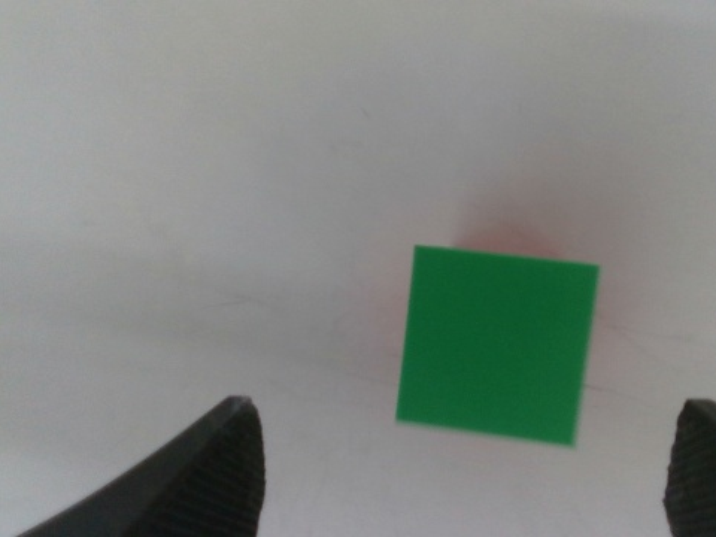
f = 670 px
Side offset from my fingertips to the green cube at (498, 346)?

1.2cm right.

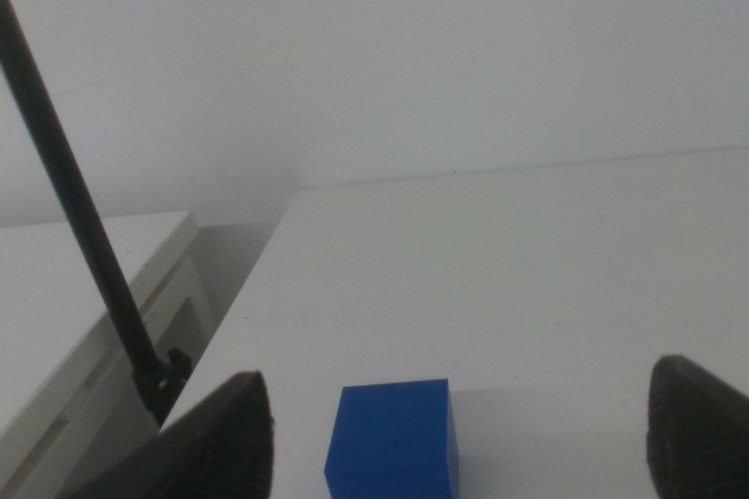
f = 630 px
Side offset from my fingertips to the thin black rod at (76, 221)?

25.6cm left.

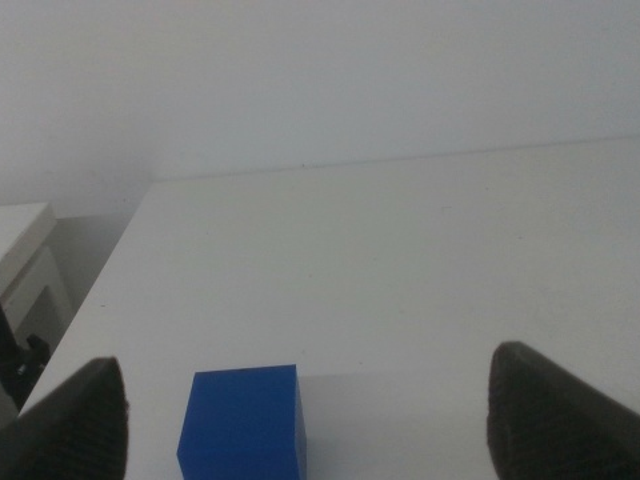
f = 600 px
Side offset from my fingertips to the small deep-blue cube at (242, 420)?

2.6cm left.

